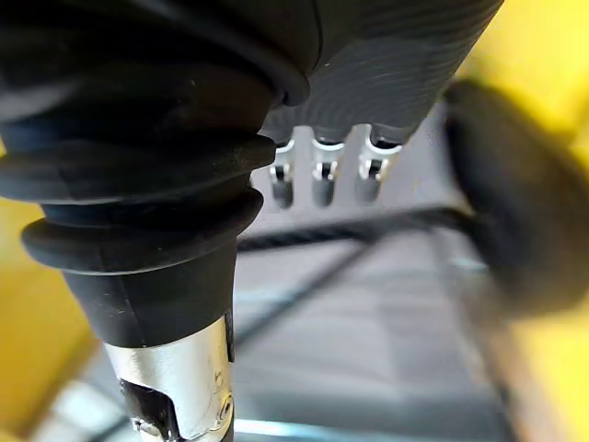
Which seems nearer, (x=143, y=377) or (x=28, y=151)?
(x=28, y=151)

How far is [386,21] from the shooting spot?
0.06 m

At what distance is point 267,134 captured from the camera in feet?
0.34

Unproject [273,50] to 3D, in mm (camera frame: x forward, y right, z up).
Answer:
(50, -3, 33)

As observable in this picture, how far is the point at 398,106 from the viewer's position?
0.278ft

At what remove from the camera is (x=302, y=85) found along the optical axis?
0.06 metres

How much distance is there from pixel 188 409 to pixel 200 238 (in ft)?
0.20

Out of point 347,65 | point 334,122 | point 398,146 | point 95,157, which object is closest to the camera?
point 95,157

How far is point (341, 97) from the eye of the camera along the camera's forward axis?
80 millimetres

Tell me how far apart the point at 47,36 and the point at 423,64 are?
74 millimetres

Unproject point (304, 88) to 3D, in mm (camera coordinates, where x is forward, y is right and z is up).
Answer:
(65, 4, 34)

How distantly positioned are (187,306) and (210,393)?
0.04 meters

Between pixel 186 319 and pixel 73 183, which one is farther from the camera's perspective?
pixel 186 319

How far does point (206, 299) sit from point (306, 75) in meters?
0.06

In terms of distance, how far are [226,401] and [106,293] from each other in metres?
0.06

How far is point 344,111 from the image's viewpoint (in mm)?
87

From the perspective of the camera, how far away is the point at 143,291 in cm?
6.8

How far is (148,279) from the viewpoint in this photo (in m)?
0.07

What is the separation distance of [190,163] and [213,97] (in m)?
0.01

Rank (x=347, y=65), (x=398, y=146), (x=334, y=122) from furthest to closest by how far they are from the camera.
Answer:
1. (x=398, y=146)
2. (x=334, y=122)
3. (x=347, y=65)

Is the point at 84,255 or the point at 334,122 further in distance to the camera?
the point at 334,122

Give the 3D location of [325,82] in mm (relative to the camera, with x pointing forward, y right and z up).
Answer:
(73, 10, 40)

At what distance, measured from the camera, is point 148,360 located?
0.08 m
